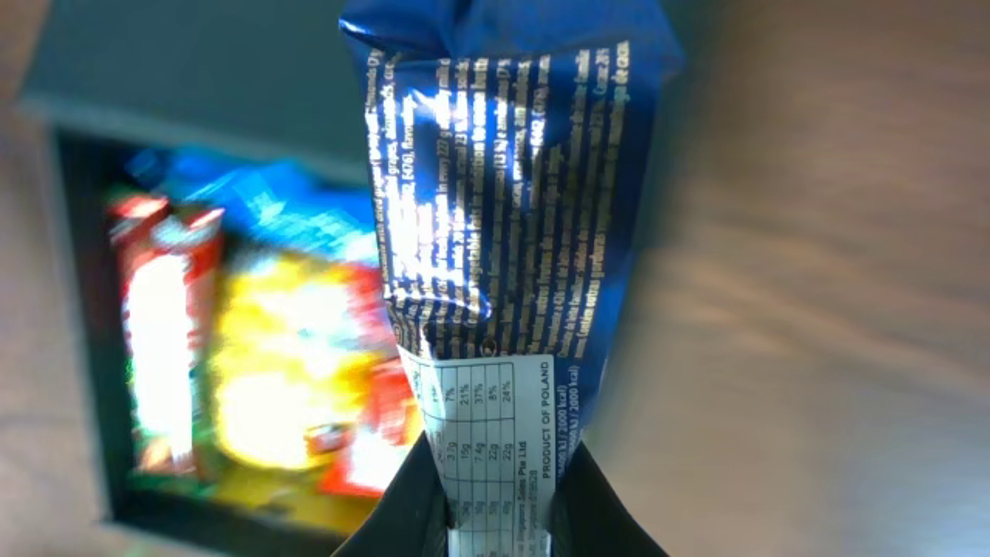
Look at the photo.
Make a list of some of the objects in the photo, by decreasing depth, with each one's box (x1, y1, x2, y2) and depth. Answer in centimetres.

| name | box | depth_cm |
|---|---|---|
| yellow snack package | [209, 248, 394, 470] | 22.0 |
| dark green box | [22, 0, 367, 557] | 15.2 |

